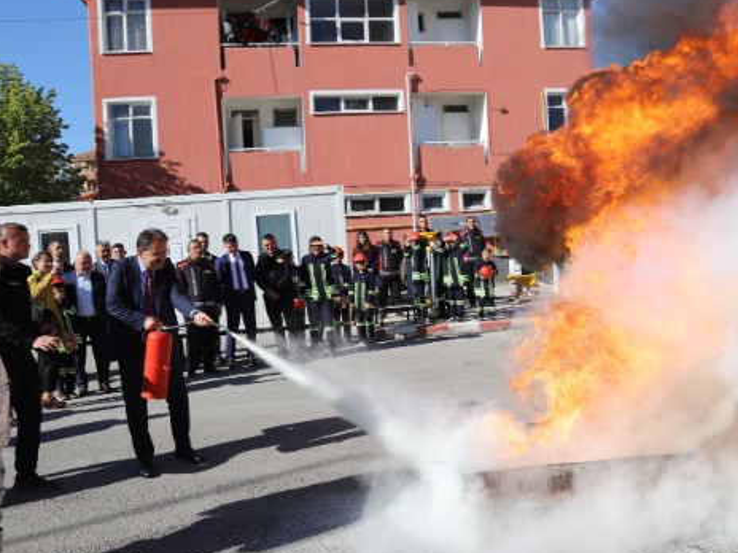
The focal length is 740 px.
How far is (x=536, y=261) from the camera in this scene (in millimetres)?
5669

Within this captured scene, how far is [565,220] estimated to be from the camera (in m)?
5.34

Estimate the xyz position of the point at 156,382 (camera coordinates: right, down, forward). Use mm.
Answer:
(-1643, 820, 5797)

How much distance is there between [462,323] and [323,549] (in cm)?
1031

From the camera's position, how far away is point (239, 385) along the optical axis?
9957 millimetres

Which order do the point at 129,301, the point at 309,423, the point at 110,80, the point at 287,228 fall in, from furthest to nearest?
the point at 110,80
the point at 287,228
the point at 309,423
the point at 129,301

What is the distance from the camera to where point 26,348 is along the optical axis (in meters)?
5.66

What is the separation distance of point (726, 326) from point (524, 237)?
165 cm

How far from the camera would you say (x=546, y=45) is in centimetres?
2493

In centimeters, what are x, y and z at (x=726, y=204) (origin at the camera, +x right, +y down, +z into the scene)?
(220, -45, 455)

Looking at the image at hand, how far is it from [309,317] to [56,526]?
7500 mm

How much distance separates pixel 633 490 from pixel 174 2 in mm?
22355

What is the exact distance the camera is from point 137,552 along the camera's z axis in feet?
14.9

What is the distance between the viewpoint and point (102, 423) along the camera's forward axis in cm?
824

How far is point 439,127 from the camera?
25185mm

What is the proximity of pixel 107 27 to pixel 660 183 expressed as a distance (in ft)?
70.8

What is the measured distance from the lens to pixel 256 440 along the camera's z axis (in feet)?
22.9

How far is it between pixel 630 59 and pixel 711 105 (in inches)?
30.9

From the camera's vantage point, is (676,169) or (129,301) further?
(129,301)

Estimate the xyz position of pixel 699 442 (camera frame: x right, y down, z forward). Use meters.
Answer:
(2.07, 1.04, 4.62)

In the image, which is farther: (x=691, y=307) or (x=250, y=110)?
(x=250, y=110)

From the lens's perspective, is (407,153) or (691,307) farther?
(407,153)

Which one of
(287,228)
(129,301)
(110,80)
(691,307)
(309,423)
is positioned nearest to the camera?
(691,307)
